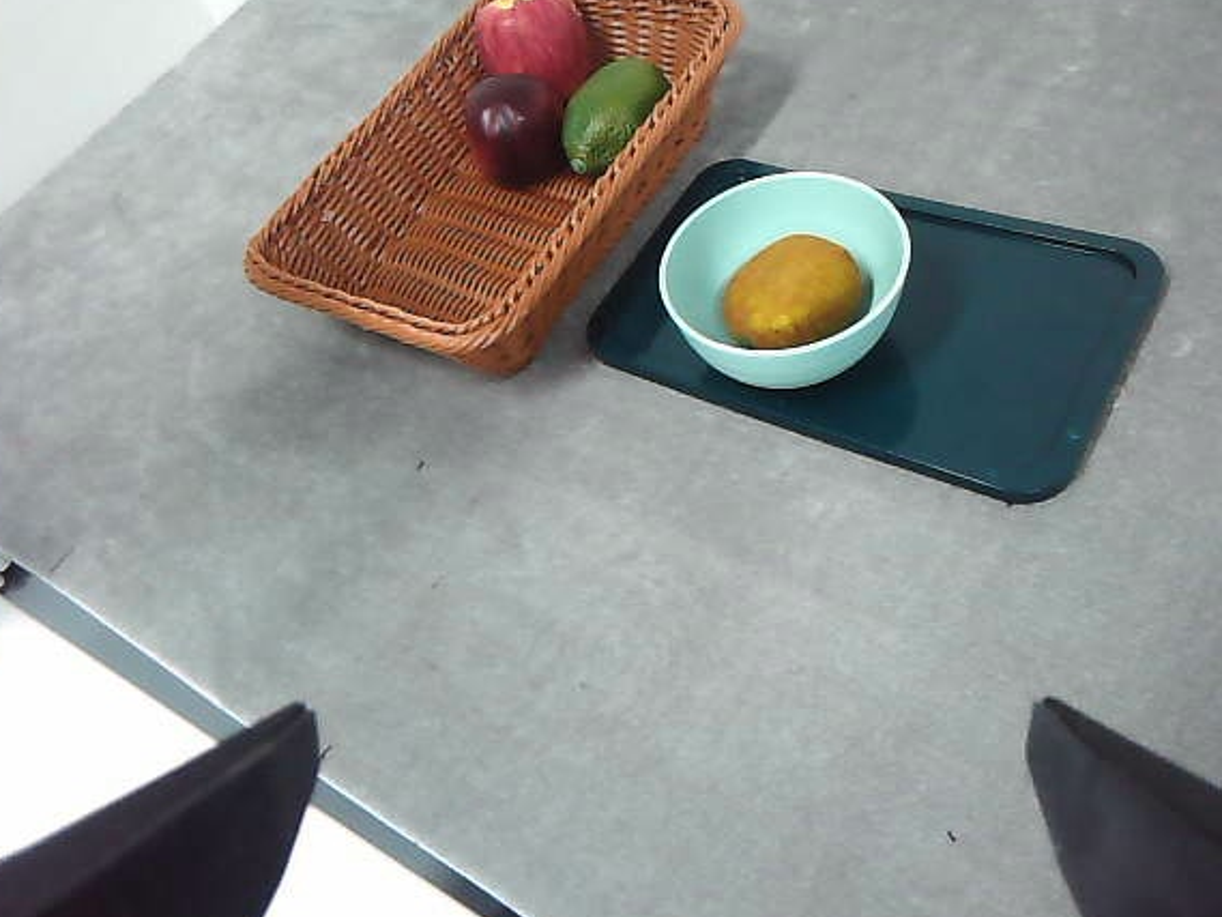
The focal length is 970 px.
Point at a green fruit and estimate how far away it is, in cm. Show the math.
Position in the image: (619, 95)
Endpoints: (569, 158), (646, 60)
Apparent size = sqrt((646 - 569)^2 + (158 - 60)^2) = 125 px
True size: about 7.3 cm
Distance from the camera = focal length * true size / apparent size = 970 * 7.3 / 125 = 56.6 cm
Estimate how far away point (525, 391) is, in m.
0.533
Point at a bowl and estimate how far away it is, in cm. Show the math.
Position in the image: (842, 211)
Endpoints: (660, 280), (903, 280)
Apparent size = 903 - 660 = 243 px
True size: about 11.5 cm
Distance from the camera = focal length * true size / apparent size = 970 * 11.5 / 243 = 45.9 cm
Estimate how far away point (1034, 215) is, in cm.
51.9
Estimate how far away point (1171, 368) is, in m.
0.451
